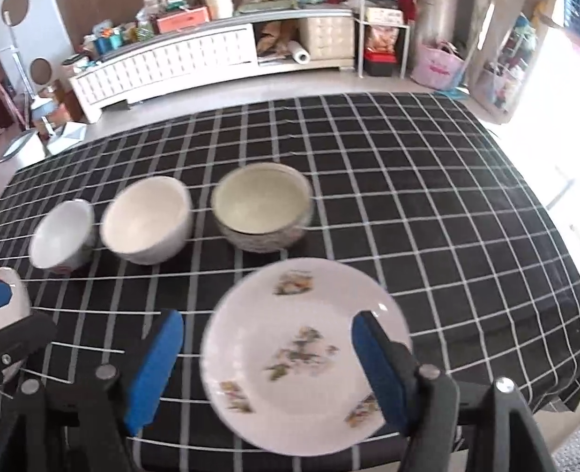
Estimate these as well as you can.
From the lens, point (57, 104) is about 50.3 inches away.
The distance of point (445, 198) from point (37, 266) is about 21.7 inches.
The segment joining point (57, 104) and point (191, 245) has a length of 74.8 inches.
